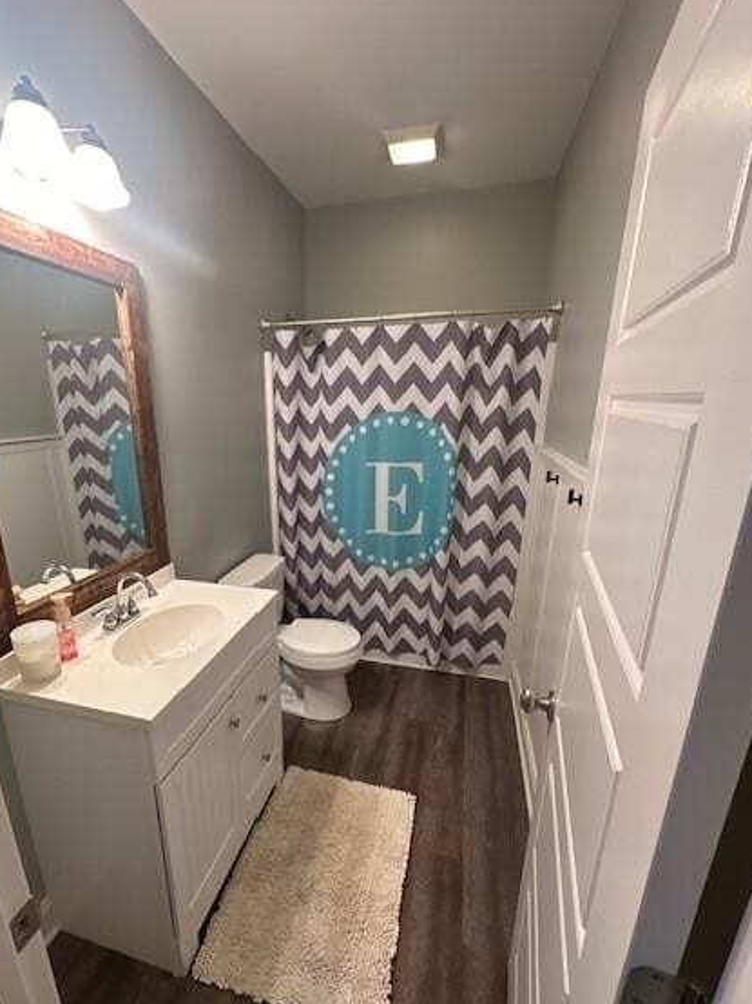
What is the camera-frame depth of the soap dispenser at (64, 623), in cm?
125.5
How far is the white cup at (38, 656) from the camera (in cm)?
113.1
